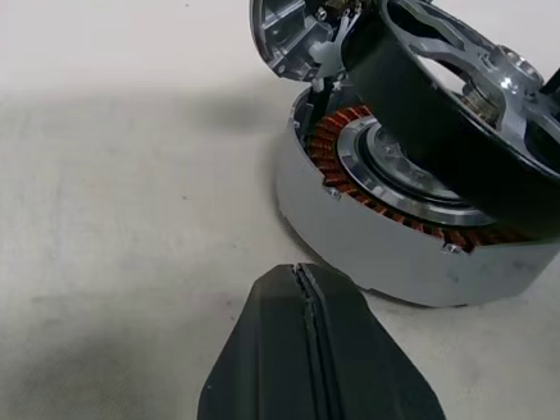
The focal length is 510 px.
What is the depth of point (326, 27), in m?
0.159
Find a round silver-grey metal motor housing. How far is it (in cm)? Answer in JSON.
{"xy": [391, 259], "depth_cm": 13.3}
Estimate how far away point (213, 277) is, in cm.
14.0
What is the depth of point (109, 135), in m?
0.181
